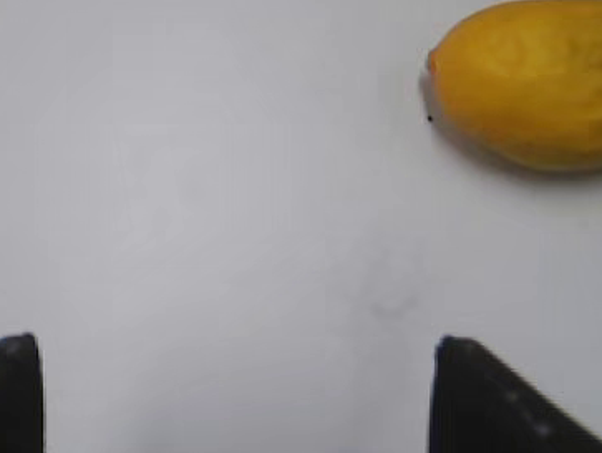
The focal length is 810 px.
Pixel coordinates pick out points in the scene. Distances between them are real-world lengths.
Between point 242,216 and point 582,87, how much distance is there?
0.424ft

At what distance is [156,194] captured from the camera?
315mm

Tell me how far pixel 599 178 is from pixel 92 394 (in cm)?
21.3

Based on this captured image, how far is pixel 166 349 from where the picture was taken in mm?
305

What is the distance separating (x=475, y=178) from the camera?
32.9 centimetres

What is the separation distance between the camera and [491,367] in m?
0.110

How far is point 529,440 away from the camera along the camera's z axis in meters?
0.092

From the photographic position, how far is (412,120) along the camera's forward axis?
331 millimetres

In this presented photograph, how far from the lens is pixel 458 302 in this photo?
31.9cm

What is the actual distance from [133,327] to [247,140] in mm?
86

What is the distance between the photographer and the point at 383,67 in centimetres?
33.5

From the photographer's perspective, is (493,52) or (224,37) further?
(224,37)

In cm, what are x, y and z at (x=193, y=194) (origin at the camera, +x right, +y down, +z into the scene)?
(-4.2, -1.2, 31.7)

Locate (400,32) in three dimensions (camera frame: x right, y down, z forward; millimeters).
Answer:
(41, -80, 338)

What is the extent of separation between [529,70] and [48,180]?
0.182 meters

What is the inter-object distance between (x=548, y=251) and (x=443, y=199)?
0.143 feet

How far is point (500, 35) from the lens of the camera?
292mm

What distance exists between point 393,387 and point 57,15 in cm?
19.9

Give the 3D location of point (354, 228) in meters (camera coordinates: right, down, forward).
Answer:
(0.020, 0.001, 0.321)
